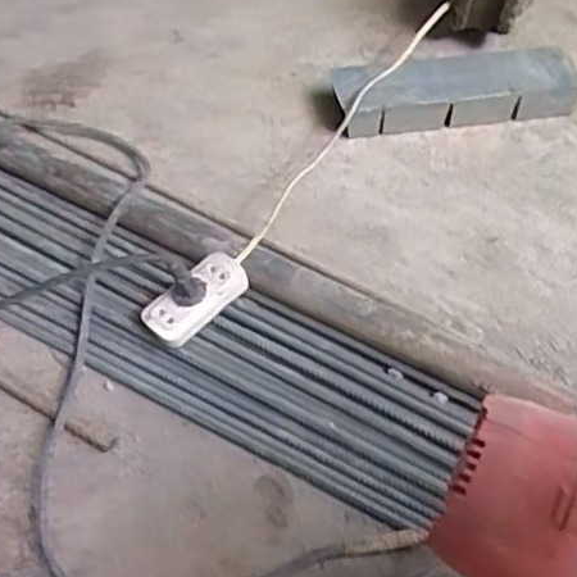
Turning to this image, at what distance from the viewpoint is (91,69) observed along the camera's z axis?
3.789 ft

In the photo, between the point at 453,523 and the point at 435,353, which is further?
the point at 435,353

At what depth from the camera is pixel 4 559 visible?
0.689 m

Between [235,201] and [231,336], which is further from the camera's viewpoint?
[235,201]

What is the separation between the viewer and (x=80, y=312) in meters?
0.837

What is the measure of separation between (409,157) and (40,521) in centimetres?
65.9

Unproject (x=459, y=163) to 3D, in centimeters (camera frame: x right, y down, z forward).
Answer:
(23.5, -17.2, 102.7)

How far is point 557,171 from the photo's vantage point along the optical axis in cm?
102.5

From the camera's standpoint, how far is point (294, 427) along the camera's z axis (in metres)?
0.762

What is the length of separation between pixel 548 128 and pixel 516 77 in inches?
3.51

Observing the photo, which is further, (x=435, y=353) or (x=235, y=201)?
(x=235, y=201)

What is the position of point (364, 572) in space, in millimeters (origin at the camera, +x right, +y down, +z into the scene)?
(69, 257, 677)

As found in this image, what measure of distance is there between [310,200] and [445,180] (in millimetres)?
183

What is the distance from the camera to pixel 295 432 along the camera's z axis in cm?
76.0

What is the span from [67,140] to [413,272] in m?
0.517

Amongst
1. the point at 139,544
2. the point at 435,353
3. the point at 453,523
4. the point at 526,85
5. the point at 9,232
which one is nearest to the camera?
the point at 453,523

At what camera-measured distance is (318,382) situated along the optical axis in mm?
788

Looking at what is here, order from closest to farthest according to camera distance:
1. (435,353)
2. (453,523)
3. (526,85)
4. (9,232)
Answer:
(453,523) < (435,353) < (9,232) < (526,85)

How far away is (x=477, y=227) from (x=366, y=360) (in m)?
0.268

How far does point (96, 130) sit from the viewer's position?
3.512 feet

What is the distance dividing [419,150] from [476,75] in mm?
163

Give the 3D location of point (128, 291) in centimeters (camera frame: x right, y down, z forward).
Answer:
(-18.2, 0.4, 84.6)

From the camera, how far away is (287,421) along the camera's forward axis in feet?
2.518
